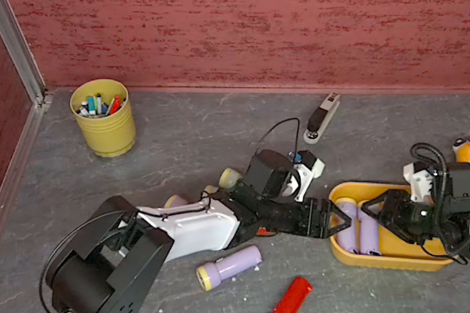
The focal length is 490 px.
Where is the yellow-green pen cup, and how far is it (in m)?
(101, 106), 1.065 m
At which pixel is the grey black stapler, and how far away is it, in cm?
(316, 121), 111.5 cm
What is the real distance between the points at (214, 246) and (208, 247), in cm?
1.4
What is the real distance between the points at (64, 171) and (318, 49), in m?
0.641
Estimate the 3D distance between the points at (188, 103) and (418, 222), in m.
0.622
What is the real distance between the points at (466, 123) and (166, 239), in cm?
90.1
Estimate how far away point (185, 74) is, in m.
1.233
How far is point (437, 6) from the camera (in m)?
1.073
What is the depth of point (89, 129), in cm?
100.7
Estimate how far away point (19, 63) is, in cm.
116.7
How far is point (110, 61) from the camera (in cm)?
120.4
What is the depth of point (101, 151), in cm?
106.7
